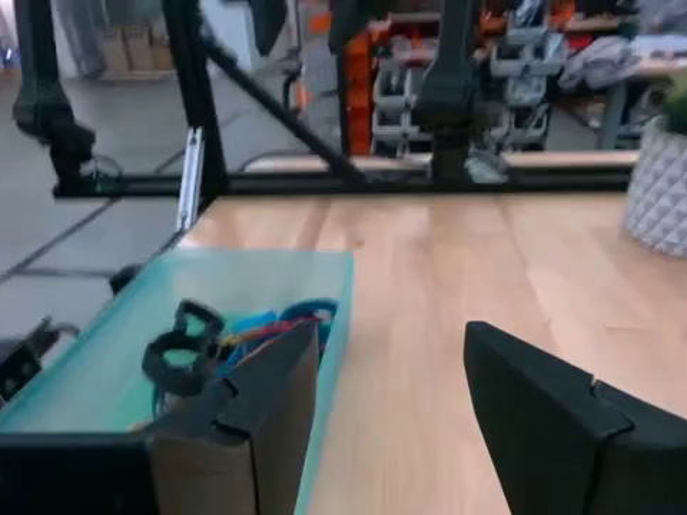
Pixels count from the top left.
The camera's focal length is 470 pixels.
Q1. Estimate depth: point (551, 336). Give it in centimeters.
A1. About 40 centimeters.

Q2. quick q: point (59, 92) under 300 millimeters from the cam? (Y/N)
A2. N

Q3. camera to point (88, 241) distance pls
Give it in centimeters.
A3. Somewhere near 248 centimeters.

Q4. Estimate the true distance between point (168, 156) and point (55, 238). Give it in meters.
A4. Roughly 0.99 meters.

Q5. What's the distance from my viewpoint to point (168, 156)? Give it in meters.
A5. Roughly 3.24 meters from the viewpoint.

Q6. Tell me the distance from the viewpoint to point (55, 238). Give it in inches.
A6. About 100 inches.

